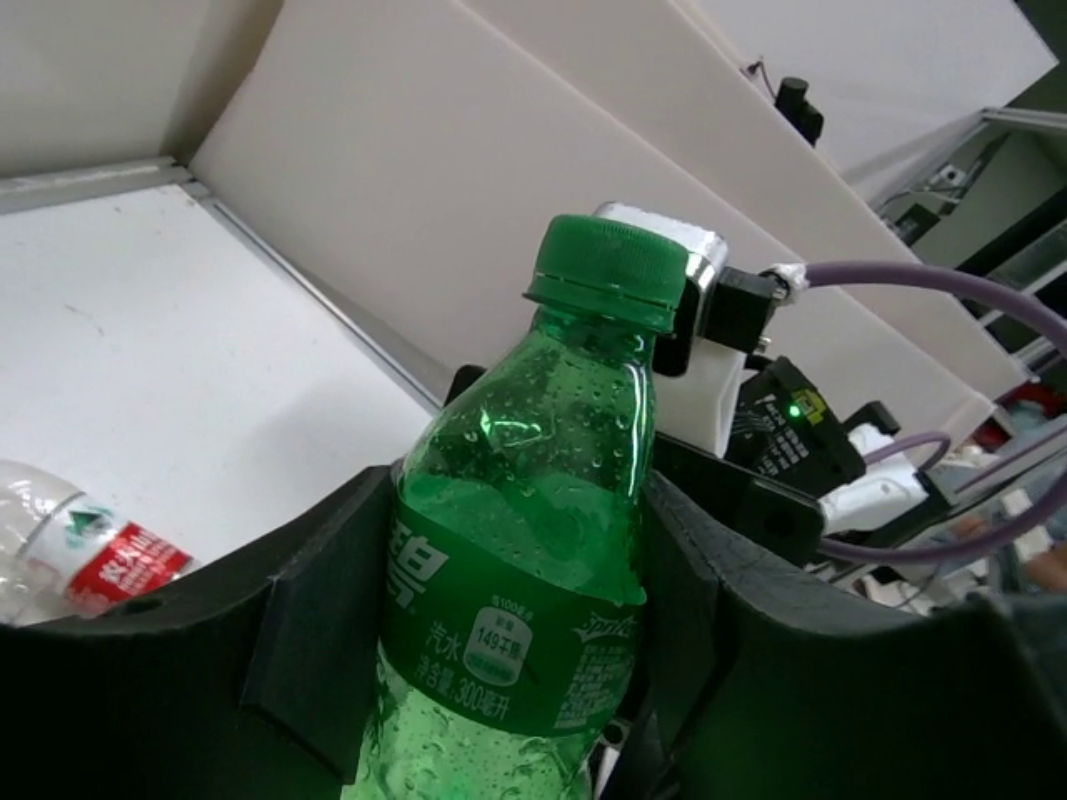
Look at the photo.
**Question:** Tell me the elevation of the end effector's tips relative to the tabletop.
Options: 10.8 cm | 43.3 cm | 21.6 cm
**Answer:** 43.3 cm

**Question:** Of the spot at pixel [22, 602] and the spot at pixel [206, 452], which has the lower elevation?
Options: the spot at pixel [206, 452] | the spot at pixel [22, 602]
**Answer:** the spot at pixel [206, 452]

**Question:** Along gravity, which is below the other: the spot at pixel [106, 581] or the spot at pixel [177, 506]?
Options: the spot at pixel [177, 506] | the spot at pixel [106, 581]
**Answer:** the spot at pixel [177, 506]

